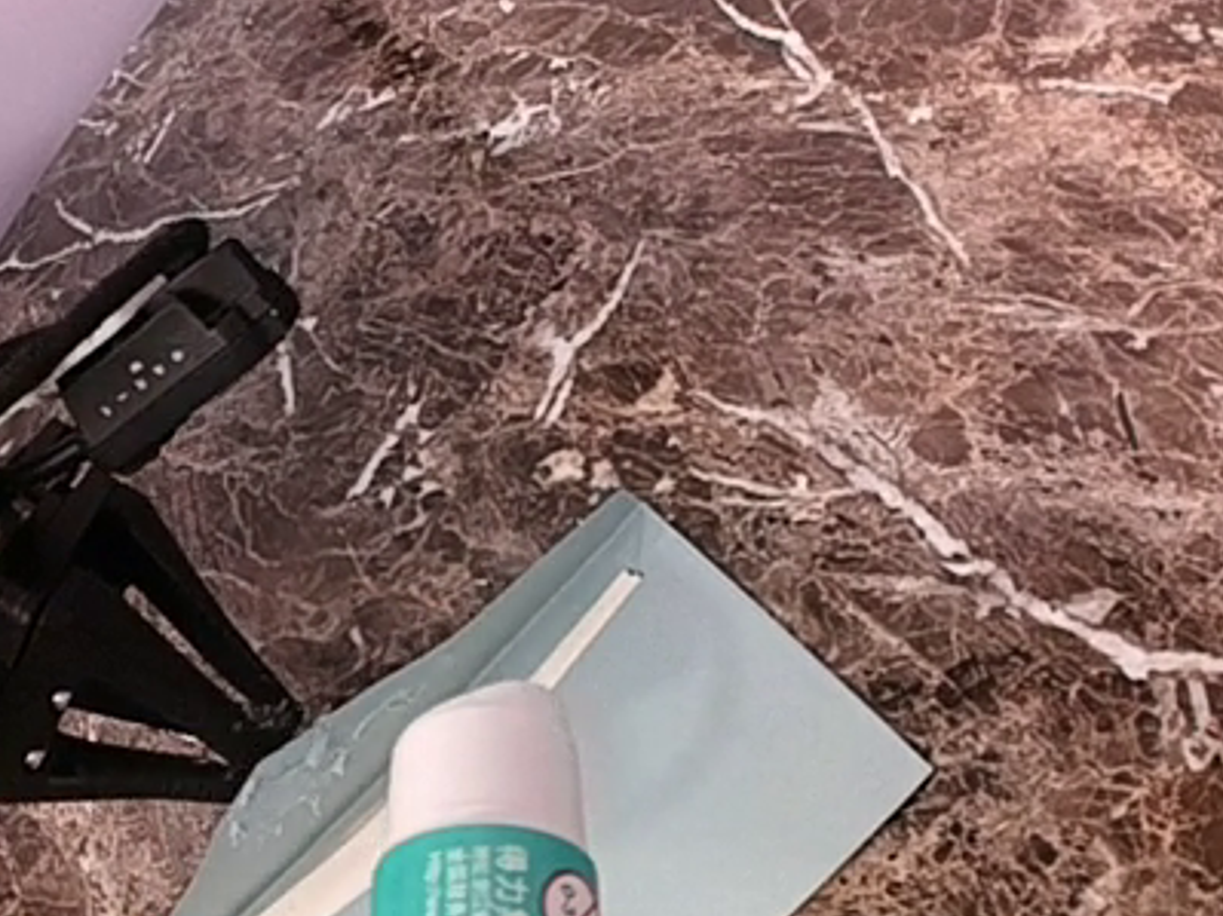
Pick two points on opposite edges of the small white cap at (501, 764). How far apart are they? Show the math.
Real size: about 1.9 cm
Endpoints: (393, 764), (577, 764)
Size in the image = 577 - 393 = 184 px
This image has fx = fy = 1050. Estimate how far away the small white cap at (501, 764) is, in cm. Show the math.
Depth = focal length * real size / size in the image = 1050 * 1.9 / 184 = 10.8 cm
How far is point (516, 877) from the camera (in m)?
0.092
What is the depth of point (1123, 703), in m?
0.202
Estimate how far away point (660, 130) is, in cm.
34.8
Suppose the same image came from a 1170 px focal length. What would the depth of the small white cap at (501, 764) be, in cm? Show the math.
Depth = focal length * real size / size in the image = 1170 * 1.9 / 184 = 12.1 cm
